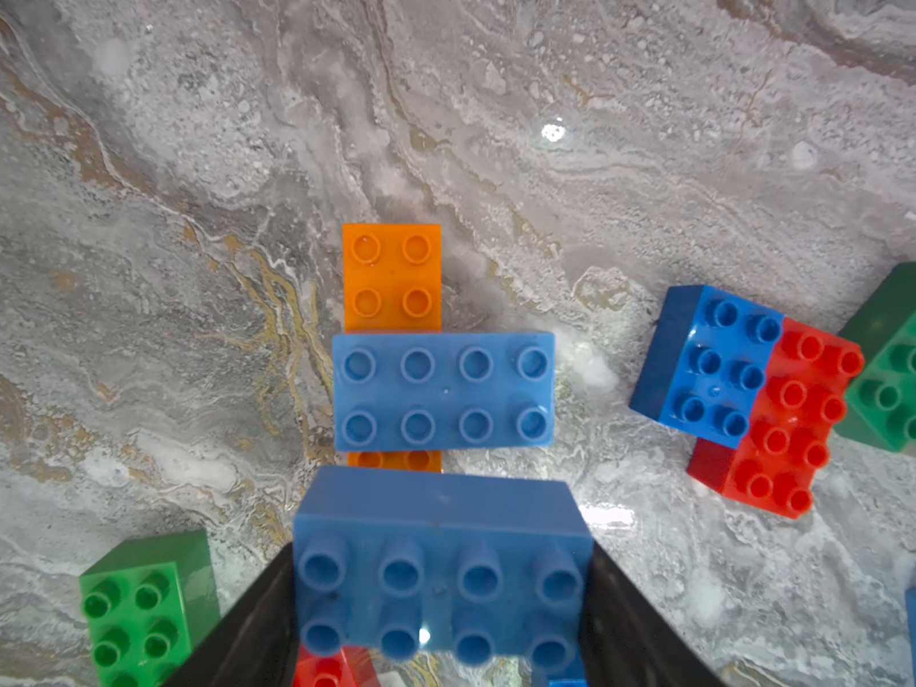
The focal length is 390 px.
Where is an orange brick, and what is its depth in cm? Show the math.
Location: (392, 277)
Endpoints: (343, 278), (441, 276)
Apparent span = sqrt((441 - 343)^2 + (278 - 276)^2) = 98 px
Real span: about 3.1 cm
Depth = focal length * real span / apparent span = 390 * 3.1 / 98 = 12.3 cm
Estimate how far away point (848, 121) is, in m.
0.15
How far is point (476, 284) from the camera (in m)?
0.15
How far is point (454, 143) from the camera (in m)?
0.14
